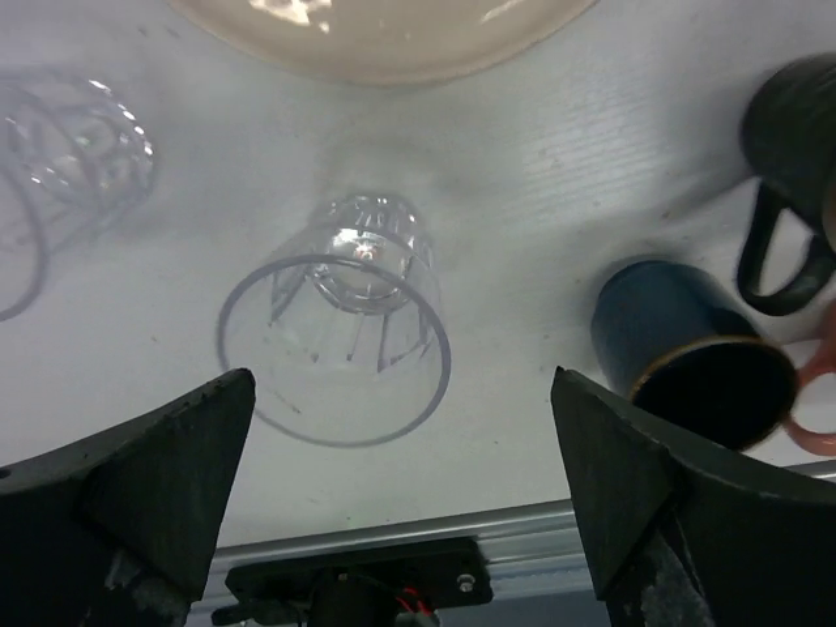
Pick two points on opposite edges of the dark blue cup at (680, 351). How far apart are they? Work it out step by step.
Real size ≈ 9.1 cm
Endpoints: (609, 280), (765, 436)
Apparent size = √((765 − 609)² + (436 − 280)²) = 221 px
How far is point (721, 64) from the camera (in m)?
0.200
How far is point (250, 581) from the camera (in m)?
0.381
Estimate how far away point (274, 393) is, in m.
0.303
